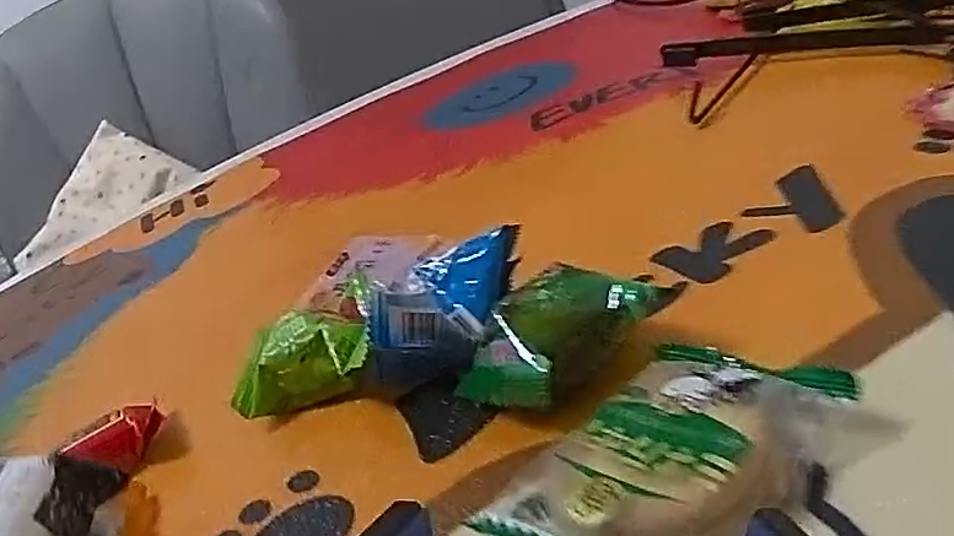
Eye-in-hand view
**Question:** Dragging the mouse pointer from the green packet at <564, 320> to the red packet at <120, 437> in this image, which way would it move, left or right?
**Answer:** left

**Question:** If the red packet at <120, 437> swapped spots with whatever lies at the centre of the frame, would the centre item head left or right?
**Answer:** left

**Question:** Suppose a haze effect is added that grows stronger toward the top of the picture; which of the red packet at <120, 437> or the green packet at <564, 320> looks hazier?
**Answer:** the green packet

